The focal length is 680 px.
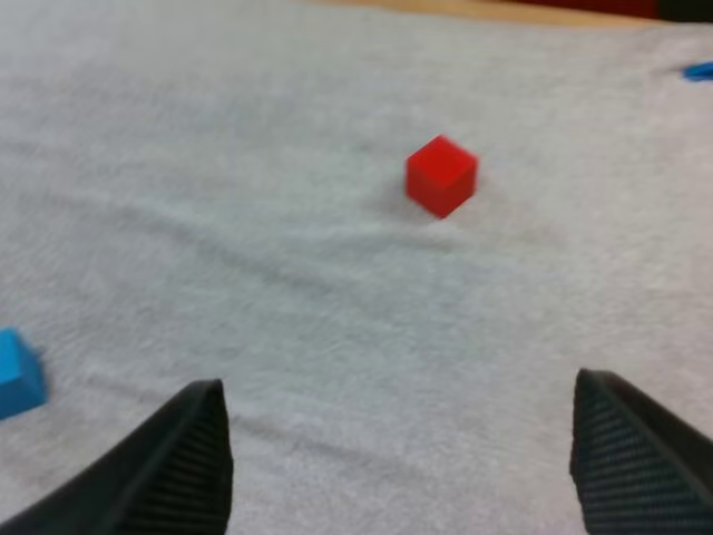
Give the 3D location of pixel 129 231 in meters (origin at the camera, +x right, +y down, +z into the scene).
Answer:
(-0.179, -0.036, 0.520)

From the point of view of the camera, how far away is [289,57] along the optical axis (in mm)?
641

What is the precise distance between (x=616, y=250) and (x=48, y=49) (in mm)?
551

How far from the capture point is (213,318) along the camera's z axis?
1.550 ft

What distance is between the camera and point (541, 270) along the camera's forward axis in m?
0.49

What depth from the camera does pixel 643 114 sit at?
580mm

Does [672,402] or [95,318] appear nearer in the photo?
[672,402]

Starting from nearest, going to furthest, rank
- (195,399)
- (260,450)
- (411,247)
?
(195,399) → (260,450) → (411,247)

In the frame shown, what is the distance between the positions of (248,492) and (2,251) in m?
0.27

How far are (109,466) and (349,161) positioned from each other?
488mm

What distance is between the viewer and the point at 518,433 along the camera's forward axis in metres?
0.42

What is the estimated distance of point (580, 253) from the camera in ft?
1.62

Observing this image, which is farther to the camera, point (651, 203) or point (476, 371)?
point (651, 203)

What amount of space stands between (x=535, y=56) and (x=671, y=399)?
1.143ft

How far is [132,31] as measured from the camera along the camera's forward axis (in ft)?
2.20

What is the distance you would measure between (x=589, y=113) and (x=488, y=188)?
0.417ft

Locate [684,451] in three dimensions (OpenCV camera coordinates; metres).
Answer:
(0.040, 0.022, 0.085)

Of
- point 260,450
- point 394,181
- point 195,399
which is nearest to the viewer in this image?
point 195,399

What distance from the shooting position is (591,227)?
1.670 ft

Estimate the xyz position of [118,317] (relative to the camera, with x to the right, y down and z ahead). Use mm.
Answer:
(-171, 27, 475)

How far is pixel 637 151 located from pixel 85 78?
19.35 inches

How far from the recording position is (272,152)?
56.7 cm

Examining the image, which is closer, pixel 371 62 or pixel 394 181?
pixel 394 181
